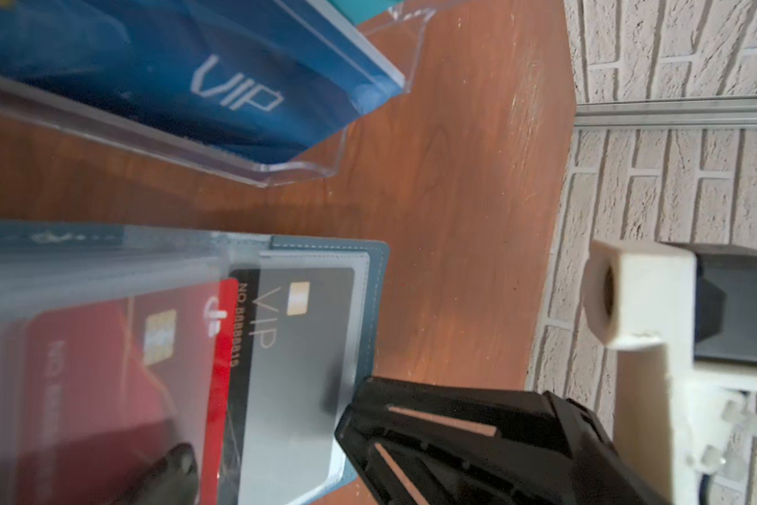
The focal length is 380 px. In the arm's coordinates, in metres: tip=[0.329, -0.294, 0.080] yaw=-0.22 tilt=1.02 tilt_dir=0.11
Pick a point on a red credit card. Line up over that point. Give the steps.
Red credit card: at (119, 357)
Where the gripper would land: (247, 397)
Offset right in the picture ≈ -0.036 m
Offset up in the picture ≈ 0.030 m
Picture right, in the arm's axes = (cos(yaw), sin(yaw)) = (cos(-0.22), sin(-0.22)) = (0.976, -0.218)
Picture up, in the arm's axes = (-sin(yaw), cos(yaw)) = (0.218, 0.976)
Move = offset right × picture right + offset up × picture up = -0.036 × (0.976, -0.218) + 0.030 × (0.218, 0.976) = (-0.029, 0.037) m
Goal = tip + move = (0.329, -0.294) + (-0.029, 0.037) = (0.300, -0.257) m
Length of the move = √((-0.029)² + 0.037²) = 0.047 m
Already lined up (within 0.02 m)? 0.047 ≥ 0.02, so no
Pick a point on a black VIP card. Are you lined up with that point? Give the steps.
Black VIP card: at (292, 317)
Where the gripper would land: (247, 397)
Offset right in the picture ≈ 0.018 m
Offset up in the picture ≈ 0.018 m
Picture right, in the arm's axes = (cos(yaw), sin(yaw)) = (cos(-0.22), sin(-0.22)) = (0.976, -0.218)
Picture up, in the arm's axes = (-sin(yaw), cos(yaw)) = (0.218, 0.976)
Move = offset right × picture right + offset up × picture up = 0.018 × (0.976, -0.218) + 0.018 × (0.218, 0.976) = (0.021, 0.014) m
Goal = tip + move = (0.329, -0.294) + (0.021, 0.014) = (0.350, -0.280) m
Length of the move = √(0.021² + 0.014²) = 0.025 m
Lined up (within 0.02 m)? 0.025 ≥ 0.02, so no
